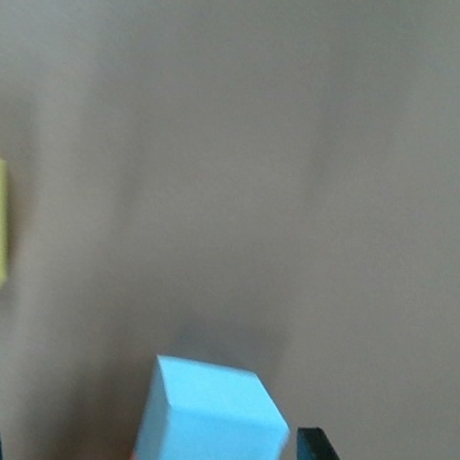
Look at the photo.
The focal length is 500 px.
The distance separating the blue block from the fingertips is 7.0 cm.
